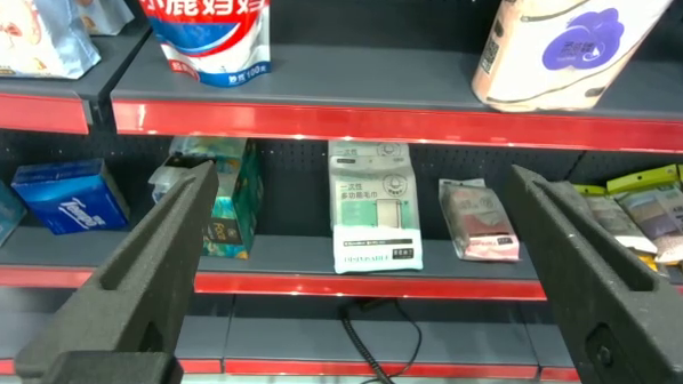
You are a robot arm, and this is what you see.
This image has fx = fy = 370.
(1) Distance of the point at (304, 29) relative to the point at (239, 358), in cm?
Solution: 77.1
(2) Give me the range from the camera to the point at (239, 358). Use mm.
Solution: 918
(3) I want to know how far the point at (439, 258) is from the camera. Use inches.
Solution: 29.4
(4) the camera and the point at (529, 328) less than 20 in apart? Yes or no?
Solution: No.
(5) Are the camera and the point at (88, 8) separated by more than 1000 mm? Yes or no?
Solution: No.
